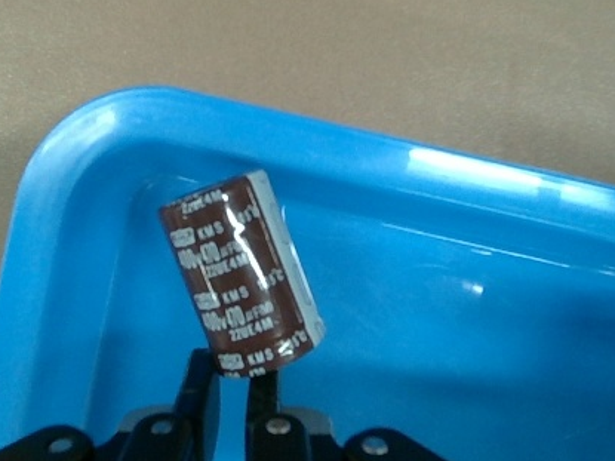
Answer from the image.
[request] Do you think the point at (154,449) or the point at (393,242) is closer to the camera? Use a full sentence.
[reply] In this photo, of the point at (154,449) and the point at (393,242), the one closer to the camera is the point at (154,449).
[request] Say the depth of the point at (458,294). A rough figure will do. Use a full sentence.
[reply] Judging by eye, the point at (458,294) is 0.18 metres from the camera.
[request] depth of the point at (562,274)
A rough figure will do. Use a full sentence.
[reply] The camera sees the point at (562,274) at a depth of 0.18 metres.
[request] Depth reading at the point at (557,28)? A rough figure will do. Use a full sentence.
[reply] The camera's distance to the point at (557,28) comes out to 0.18 metres.
